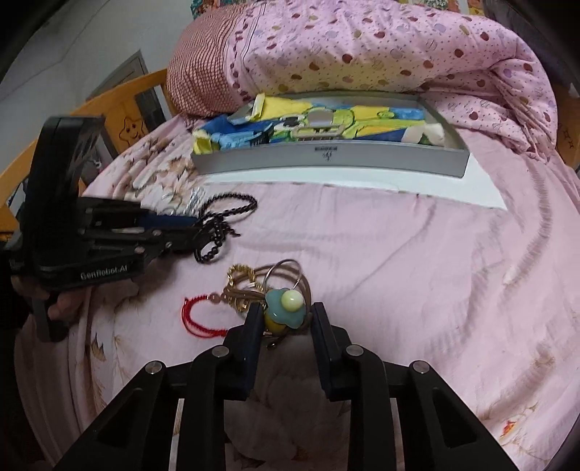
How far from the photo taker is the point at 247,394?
6.7cm

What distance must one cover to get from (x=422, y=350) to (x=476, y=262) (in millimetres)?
84

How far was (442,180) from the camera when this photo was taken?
187 millimetres

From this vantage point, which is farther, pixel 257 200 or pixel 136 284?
pixel 257 200

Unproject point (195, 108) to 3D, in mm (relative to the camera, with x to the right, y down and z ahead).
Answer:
(-225, -358, 435)

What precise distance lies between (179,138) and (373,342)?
0.508 m

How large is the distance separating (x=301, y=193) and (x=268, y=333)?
13.6 centimetres

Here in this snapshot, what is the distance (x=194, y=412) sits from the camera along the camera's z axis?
0.047 m

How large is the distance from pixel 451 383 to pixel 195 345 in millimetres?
156

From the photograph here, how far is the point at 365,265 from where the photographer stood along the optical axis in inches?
5.62

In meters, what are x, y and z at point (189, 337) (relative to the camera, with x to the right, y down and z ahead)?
(-0.064, 0.057, 0.131)

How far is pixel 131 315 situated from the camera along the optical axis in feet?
0.474

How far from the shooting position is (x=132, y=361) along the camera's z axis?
0.384 feet

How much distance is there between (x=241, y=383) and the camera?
67mm

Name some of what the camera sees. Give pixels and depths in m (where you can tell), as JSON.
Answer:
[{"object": "red cord bracelet", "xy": [196, 315]}, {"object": "pale bead", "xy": [292, 299], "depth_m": 0.111}]

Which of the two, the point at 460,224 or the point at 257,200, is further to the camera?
the point at 257,200

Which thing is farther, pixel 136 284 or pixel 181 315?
pixel 136 284

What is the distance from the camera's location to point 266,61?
0.958ft
